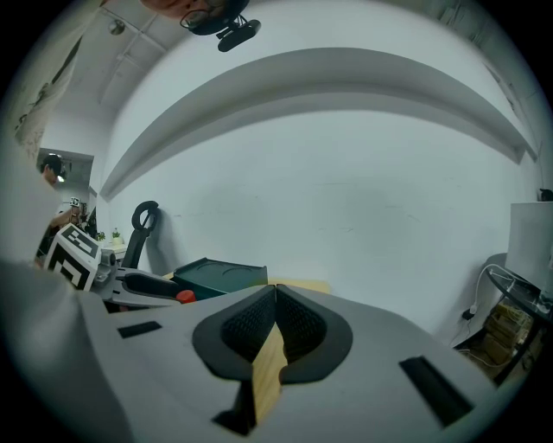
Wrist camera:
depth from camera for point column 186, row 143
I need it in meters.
0.552 m
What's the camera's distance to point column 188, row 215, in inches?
21.8 in
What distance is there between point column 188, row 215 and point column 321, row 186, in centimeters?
58.8 cm
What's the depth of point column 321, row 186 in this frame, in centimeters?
39.3 cm
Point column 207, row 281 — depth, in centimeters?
29.1 cm
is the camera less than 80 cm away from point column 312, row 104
yes
